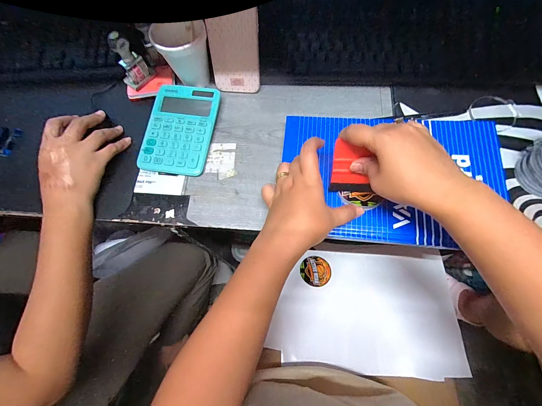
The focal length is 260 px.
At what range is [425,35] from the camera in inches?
16.41

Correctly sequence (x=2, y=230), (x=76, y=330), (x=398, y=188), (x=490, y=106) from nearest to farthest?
(x=398, y=188) → (x=76, y=330) → (x=490, y=106) → (x=2, y=230)

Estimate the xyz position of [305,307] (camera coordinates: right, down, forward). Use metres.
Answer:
(0.063, 0.192, 0.483)

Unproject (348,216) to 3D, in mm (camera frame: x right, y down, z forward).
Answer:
(92, 16, 314)

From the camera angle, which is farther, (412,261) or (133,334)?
(133,334)

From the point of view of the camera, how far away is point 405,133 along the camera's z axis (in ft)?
0.852

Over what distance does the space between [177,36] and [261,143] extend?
0.199 meters

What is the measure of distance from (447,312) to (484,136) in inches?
11.20

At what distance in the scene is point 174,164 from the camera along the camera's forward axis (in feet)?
1.289

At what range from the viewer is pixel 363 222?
33.4cm

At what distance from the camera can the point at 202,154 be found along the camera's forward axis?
0.394 meters

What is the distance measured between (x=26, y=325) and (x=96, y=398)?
260 millimetres

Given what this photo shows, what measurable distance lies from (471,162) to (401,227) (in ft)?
0.434

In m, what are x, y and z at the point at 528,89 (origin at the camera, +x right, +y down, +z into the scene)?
(0.405, -0.178, 0.414)

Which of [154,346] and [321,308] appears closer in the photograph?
[321,308]

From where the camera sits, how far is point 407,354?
1.408ft

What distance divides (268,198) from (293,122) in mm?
134

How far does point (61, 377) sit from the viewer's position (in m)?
0.337

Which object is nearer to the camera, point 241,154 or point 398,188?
point 398,188

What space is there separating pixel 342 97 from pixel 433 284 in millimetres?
354

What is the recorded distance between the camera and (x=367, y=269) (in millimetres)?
496

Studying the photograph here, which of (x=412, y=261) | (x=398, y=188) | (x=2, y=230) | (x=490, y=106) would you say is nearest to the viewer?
(x=398, y=188)

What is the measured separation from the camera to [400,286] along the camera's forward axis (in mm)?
467
